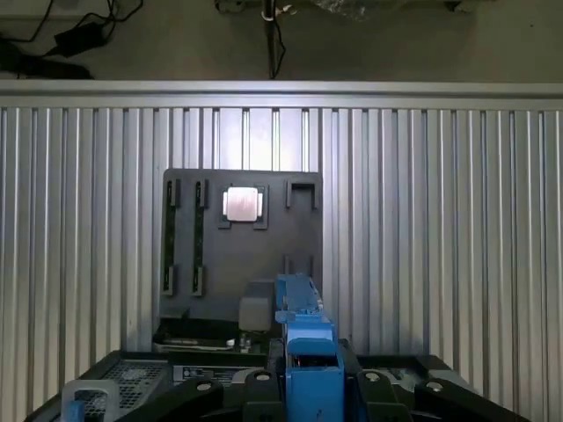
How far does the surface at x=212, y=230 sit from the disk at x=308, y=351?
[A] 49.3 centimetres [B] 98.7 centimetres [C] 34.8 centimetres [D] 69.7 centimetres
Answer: C
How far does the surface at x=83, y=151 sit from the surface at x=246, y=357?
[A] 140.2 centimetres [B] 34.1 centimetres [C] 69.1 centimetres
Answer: B
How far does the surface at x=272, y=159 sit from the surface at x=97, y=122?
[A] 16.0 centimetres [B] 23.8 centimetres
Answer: B
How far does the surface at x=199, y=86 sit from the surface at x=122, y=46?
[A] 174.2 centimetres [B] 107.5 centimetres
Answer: B
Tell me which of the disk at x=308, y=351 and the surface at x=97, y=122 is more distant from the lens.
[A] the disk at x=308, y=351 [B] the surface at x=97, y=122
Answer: B
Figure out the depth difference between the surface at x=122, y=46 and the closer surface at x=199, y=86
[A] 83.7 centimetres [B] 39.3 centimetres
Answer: A
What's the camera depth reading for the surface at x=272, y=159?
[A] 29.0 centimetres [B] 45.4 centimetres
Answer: B
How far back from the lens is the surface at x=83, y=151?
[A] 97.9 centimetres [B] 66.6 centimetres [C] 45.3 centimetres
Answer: C
